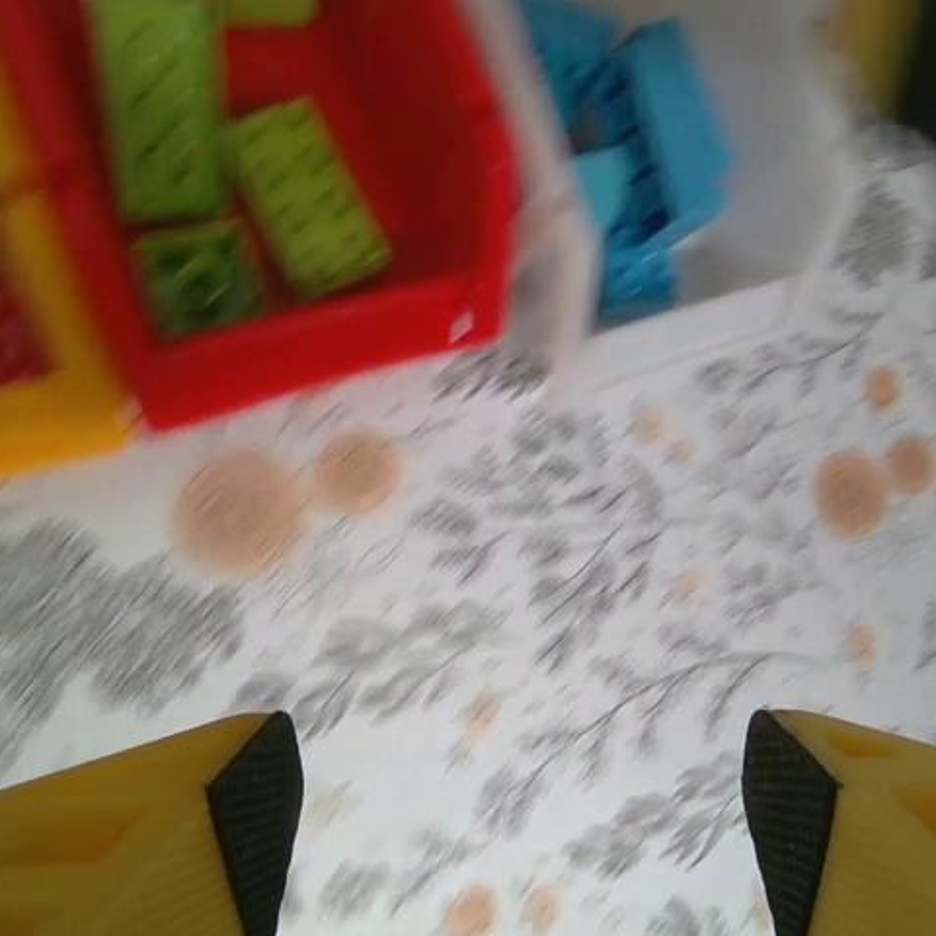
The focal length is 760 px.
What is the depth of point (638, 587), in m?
0.303
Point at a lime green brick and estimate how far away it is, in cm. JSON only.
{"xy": [195, 268], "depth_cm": 23.5}
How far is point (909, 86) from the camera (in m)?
0.133
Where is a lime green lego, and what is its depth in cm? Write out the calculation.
Location: (326, 238)
Edge pixels: (260, 112), (348, 283)
Apparent span = sqrt((348 - 260)**2 + (283 - 112)**2) = 192 px
Actual span ~ 6.3 cm
Depth = focal length * actual span / apparent span = 760 * 6.3 / 192 = 24.9 cm
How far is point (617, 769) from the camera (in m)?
0.291
